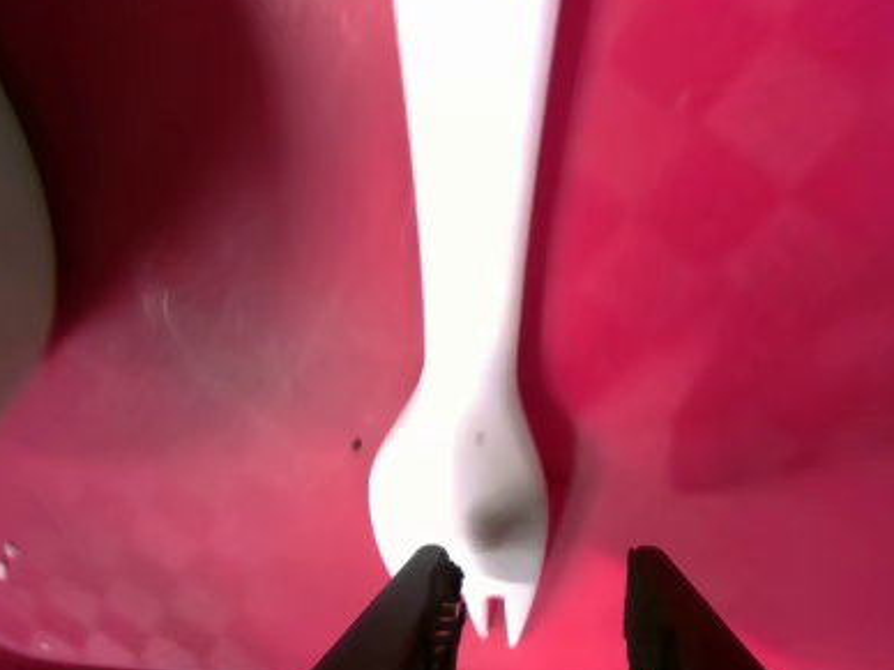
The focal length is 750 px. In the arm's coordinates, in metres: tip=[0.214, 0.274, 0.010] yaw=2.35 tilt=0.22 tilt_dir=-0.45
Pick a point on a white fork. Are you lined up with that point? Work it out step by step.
White fork: at (466, 447)
Where the gripper would land: (565, 482)
Offset right in the image ≈ -0.014 m
Offset up in the image ≈ 0.006 m
Image right, in the arm's axes = (cos(yaw), sin(yaw)) = (cos(2.35), sin(2.35)) = (-0.703, 0.711)
Image up, in the arm's axes = (-sin(yaw), cos(yaw)) = (-0.711, -0.703)
Move = offset right · image right + offset up · image up = -0.014 · (-0.703, 0.711) + 0.006 · (-0.711, -0.703) = (0.006, -0.014) m
New position = tip + move = (0.214, 0.274) + (0.006, -0.014) = (0.220, 0.260) m
Distance to move = √(0.006² + (-0.014)²) = 0.015 m
Lined up (within 0.02 m)? 0.015 < 0.02, so yes
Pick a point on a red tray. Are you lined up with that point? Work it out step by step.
Red tray: at (846, 240)
Where the gripper would land: (565, 482)
Offset right in the image ≈ 0.032 m
Offset up in the image ≈ 0.042 m
Image right, in the arm's axes = (cos(yaw), sin(yaw)) = (cos(2.35), sin(2.35)) = (-0.703, 0.711)
Image up, in the arm's axes = (-sin(yaw), cos(yaw)) = (-0.711, -0.703)
Move = offset right · image right + offset up · image up = 0.032 · (-0.703, 0.711) + 0.042 · (-0.711, -0.703) = (-0.052, -0.007) m
New position = tip + move = (0.214, 0.274) + (-0.052, -0.007) = (0.162, 0.267) m
Distance to move = √((-0.052)² + (-0.007)²) = 0.052 m
Lined up (within 0.02 m)? 0.052 ≥ 0.02, so no
